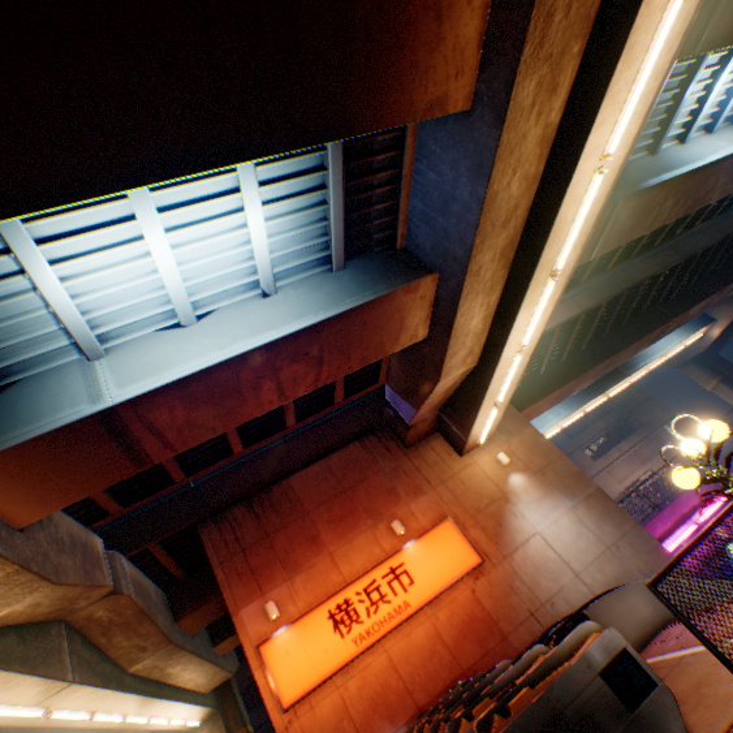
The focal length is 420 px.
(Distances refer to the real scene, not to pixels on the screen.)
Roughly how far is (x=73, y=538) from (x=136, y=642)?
514cm

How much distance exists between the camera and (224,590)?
12.0m

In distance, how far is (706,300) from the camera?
27805 mm

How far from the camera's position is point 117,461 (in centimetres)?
789

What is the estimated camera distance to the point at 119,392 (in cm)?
718

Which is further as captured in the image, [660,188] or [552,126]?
[660,188]

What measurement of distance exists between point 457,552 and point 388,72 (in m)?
12.2

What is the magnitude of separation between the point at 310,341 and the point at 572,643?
257 inches

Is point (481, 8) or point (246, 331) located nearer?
point (481, 8)

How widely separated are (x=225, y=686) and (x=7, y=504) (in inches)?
791

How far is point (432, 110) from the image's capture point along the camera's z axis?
6.88 m

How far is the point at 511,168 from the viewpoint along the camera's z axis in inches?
298

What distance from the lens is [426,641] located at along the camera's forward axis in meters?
11.4

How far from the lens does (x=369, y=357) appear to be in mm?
10412

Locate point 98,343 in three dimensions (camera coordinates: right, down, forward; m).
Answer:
(-4.90, -0.42, 7.45)

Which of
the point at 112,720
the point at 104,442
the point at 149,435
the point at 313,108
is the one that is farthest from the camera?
the point at 112,720

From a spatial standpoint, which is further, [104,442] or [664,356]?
[664,356]

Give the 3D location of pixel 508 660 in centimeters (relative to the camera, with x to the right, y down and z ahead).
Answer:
(261, 545, 768)

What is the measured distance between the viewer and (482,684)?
24.4 feet

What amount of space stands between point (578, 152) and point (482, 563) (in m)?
11.1

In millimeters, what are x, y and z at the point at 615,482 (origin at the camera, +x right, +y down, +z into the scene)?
(24716, 11595, 42132)

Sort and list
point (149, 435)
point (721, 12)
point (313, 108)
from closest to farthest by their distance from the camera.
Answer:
point (313, 108), point (149, 435), point (721, 12)

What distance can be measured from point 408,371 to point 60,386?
8.74 metres
